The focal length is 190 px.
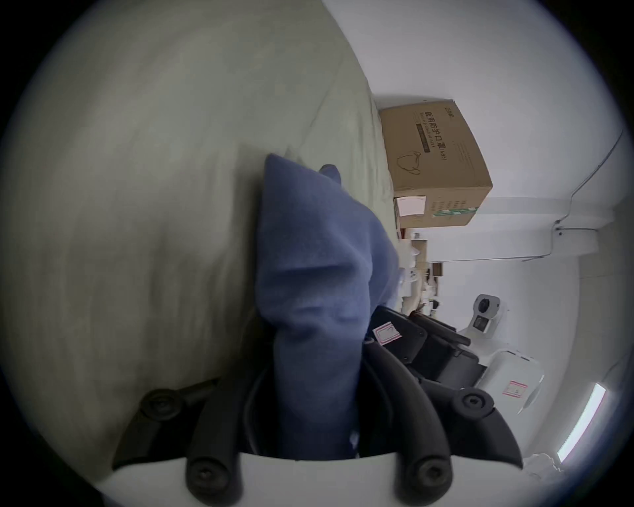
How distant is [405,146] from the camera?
2.497 ft

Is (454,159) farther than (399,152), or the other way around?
(399,152)

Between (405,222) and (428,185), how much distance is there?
16.27 inches

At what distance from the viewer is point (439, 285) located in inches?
108.54

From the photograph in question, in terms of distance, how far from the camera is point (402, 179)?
29.46 inches

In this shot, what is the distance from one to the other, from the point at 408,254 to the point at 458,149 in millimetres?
588

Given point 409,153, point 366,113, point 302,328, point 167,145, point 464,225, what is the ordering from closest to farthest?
point 167,145
point 302,328
point 366,113
point 409,153
point 464,225

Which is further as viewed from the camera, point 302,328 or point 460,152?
point 460,152

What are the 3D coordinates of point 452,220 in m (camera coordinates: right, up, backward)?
(0.826, 0.207, -0.945)

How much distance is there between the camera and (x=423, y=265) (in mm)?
1658

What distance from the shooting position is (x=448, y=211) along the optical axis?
33.33 inches

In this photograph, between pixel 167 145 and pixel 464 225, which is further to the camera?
pixel 464 225

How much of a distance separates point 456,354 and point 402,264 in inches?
30.94

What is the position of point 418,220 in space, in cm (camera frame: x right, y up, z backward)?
(61.2, 20.3, -102.6)

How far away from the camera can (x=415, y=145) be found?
0.739 metres

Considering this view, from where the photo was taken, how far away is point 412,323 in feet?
0.451

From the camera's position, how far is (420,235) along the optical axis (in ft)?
9.115

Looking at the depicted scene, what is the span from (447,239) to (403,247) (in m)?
2.497

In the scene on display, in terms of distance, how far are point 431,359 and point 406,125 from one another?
1082mm

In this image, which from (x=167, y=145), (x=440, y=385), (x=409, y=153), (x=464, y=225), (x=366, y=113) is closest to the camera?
(x=167, y=145)

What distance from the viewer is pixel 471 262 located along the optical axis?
8.277ft

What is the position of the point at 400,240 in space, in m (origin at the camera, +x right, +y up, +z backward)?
(0.411, 0.069, -0.868)

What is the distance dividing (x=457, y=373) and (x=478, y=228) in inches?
137.75
